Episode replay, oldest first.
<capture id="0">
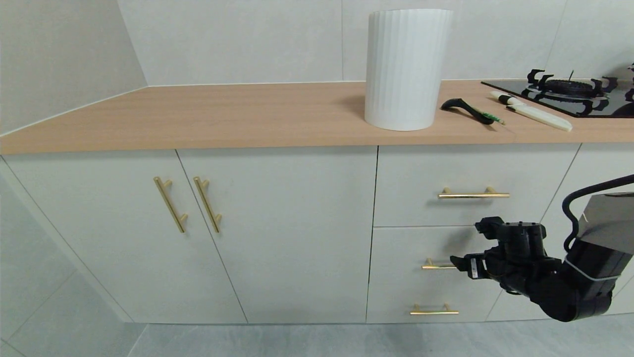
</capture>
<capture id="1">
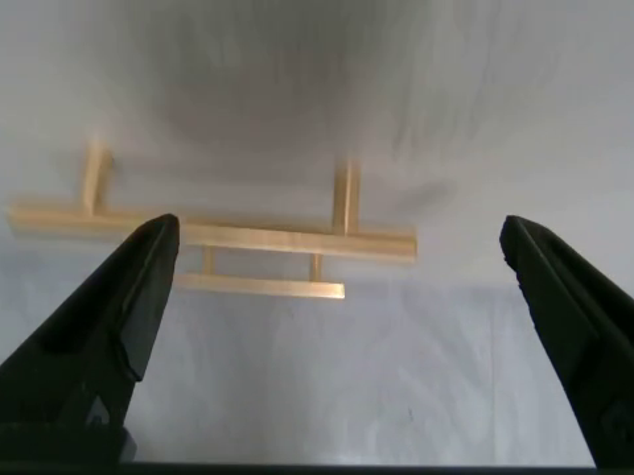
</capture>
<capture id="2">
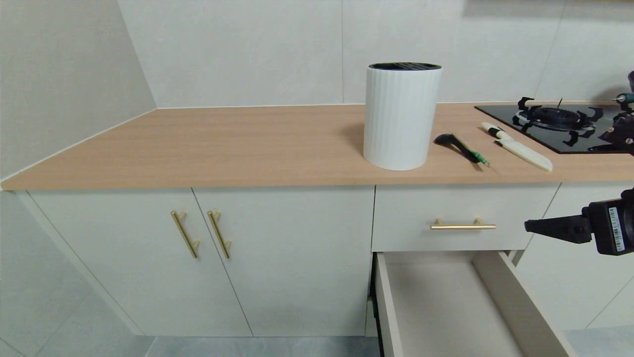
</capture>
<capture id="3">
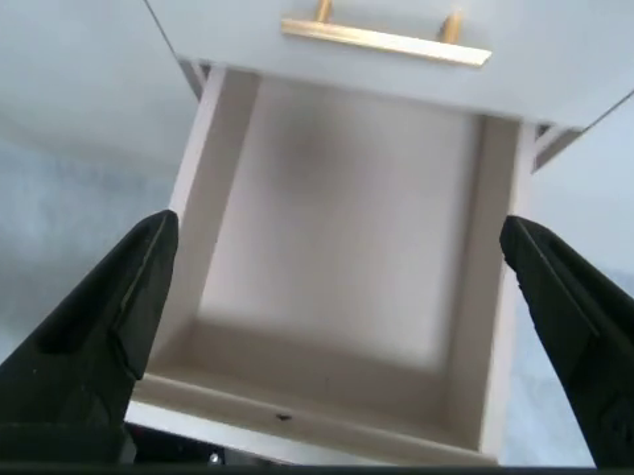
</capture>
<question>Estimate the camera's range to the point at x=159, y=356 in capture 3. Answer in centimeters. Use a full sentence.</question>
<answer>Seen from the camera, the point at x=159, y=356 in capture 3 lies at a depth of 45 cm.</answer>
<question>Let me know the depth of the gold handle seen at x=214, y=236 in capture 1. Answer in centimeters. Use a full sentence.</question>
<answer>The gold handle seen at x=214, y=236 in capture 1 appears at a camera distance of 18 cm.</answer>
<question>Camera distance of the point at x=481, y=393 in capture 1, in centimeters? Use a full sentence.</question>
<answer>Measured from the camera, the point at x=481, y=393 in capture 1 is 57 cm away.</answer>
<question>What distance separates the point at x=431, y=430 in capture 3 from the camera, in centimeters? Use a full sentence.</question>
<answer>The camera sees the point at x=431, y=430 in capture 3 at a depth of 47 cm.</answer>
